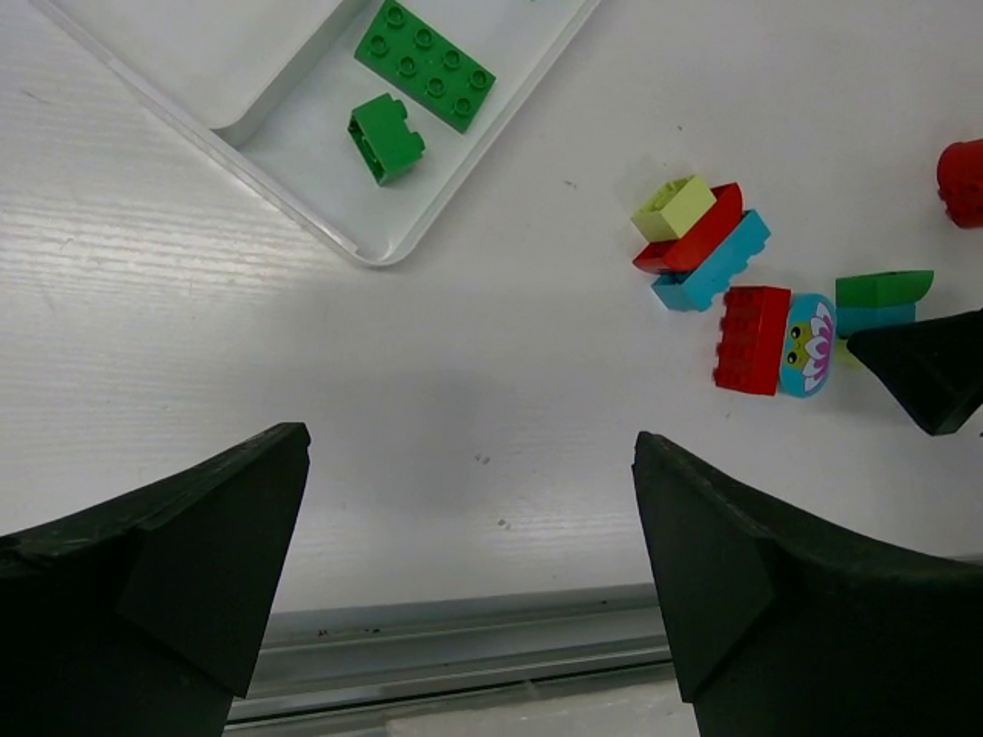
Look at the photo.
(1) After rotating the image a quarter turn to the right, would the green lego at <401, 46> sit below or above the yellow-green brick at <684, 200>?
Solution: Above
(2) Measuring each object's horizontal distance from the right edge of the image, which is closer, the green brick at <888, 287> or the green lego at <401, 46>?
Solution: The green brick
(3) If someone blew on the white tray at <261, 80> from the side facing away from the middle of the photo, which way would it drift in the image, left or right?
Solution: Right
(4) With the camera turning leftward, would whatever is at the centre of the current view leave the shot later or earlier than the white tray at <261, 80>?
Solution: Earlier
